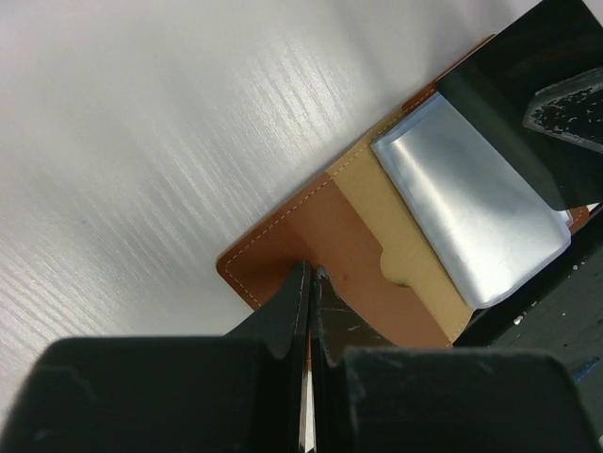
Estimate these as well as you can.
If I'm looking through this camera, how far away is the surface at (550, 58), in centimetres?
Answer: 12.3
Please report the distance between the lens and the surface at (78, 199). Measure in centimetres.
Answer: 12.5
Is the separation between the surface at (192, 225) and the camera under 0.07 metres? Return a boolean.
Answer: false
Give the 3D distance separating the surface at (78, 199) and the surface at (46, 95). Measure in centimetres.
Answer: 3.4
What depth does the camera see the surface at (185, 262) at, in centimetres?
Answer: 14.0
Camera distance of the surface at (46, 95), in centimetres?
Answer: 11.7
